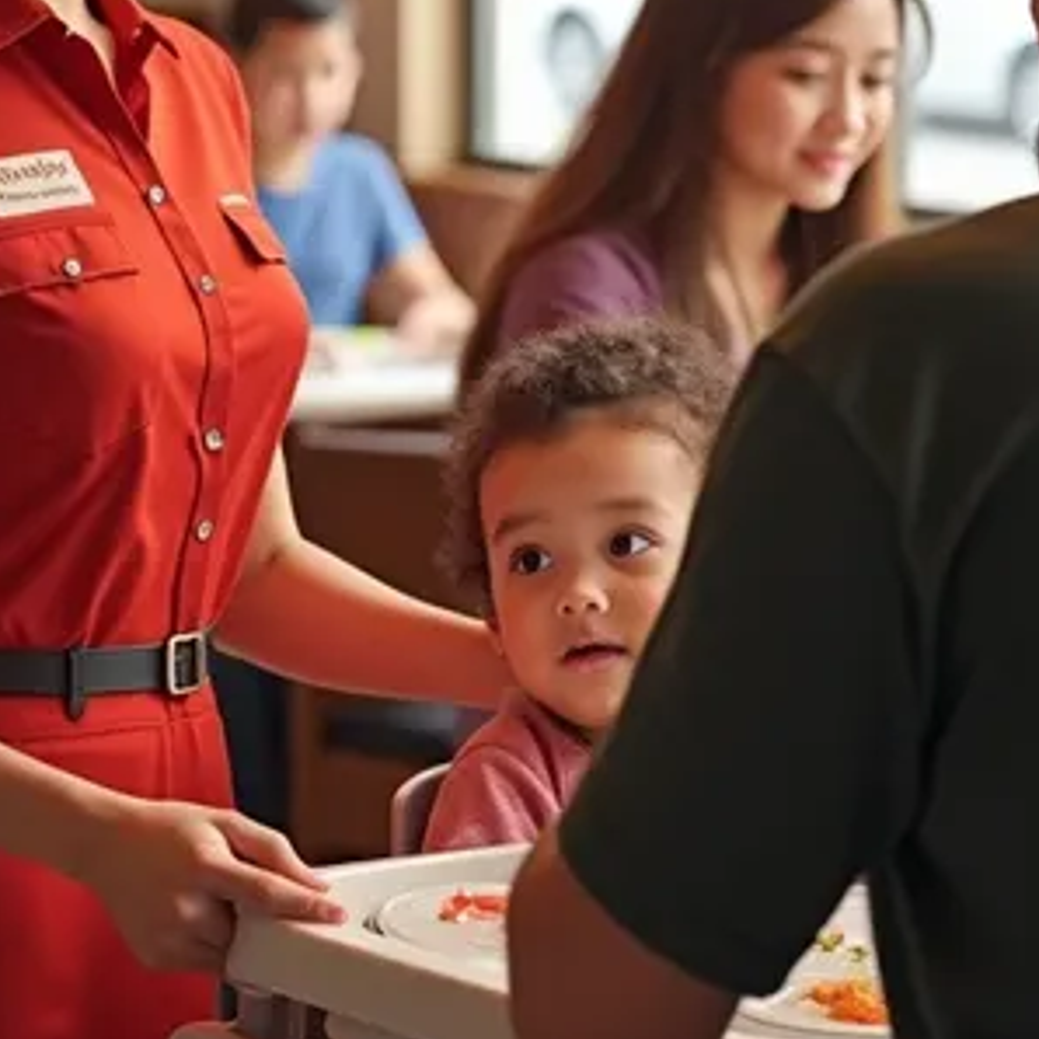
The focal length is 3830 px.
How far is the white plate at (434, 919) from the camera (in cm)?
199.4
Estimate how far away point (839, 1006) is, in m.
1.874
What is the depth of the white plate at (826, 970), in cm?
197.1
